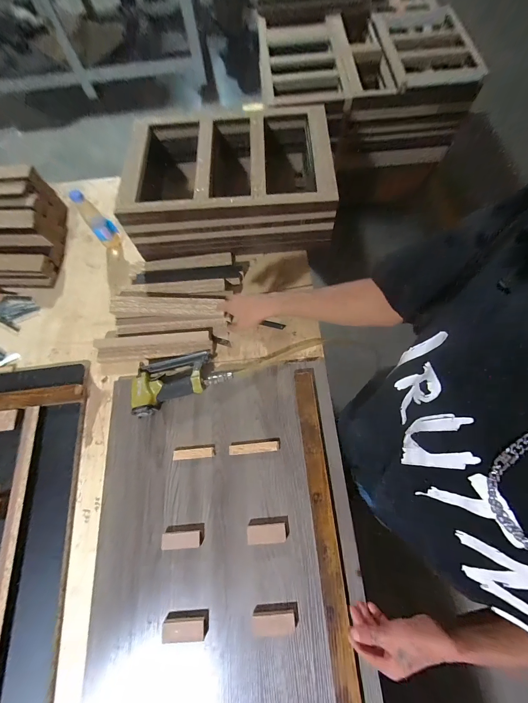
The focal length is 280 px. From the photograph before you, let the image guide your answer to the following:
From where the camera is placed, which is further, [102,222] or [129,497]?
[102,222]

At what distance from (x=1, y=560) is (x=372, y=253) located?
1.20m

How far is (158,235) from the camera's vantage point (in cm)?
79.7

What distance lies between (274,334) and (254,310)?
25.8 centimetres

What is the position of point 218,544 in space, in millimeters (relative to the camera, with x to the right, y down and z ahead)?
(-96, 406, 593)

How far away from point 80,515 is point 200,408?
35.3cm

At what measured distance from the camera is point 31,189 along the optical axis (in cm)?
83.4

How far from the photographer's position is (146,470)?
0.67 m

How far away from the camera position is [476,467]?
0.22 metres

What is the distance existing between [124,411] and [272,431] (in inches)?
14.93

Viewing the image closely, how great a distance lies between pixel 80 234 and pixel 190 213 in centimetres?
47.9

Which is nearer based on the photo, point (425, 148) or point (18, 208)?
point (18, 208)

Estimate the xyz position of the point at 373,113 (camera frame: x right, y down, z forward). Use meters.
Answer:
(0.563, -1.226, 1.453)

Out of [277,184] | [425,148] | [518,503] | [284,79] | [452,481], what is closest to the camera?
[518,503]

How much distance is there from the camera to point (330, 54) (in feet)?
5.40

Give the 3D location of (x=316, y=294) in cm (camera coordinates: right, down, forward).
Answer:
(9.4, -10.3, 50.9)

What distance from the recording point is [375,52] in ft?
5.73

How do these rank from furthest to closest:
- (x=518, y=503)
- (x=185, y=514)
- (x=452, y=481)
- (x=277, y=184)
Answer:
(x=277, y=184) → (x=185, y=514) → (x=452, y=481) → (x=518, y=503)

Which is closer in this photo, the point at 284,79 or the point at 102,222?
the point at 102,222

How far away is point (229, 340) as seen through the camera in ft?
2.54

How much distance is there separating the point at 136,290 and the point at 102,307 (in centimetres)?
12.8

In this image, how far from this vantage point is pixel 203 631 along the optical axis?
0.53 m

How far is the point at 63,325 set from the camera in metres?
0.81
